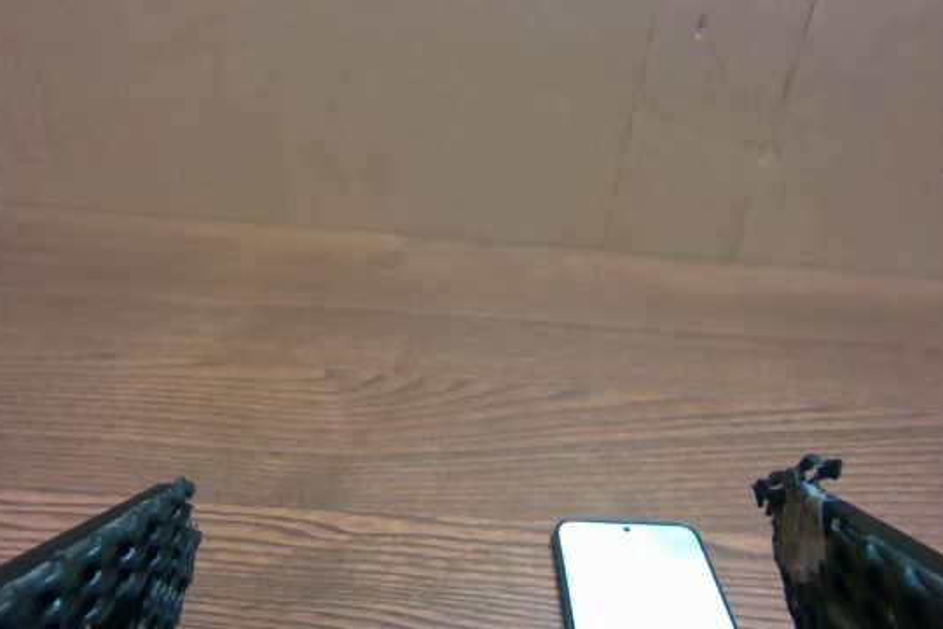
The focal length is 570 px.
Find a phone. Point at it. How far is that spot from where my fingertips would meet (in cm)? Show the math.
Where the fingertips would meet: pixel (460, 516), depth ≈ 9.5 cm
Phone: pixel (636, 573), depth ≈ 27.0 cm
Ahead = object depth - fingertip depth = 27.0 - 9.5 = 17.5 cm
Right of the fingertips ≈ 8.2 cm
Down from the fingertips ≈ 9.0 cm
Straight-line distance = √(ahead² + right² + down²) = √(17.5² + 8.2² + 9.0²) = 21.3 cm
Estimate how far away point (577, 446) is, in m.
0.355
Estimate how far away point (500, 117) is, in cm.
56.4
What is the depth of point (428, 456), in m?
0.337
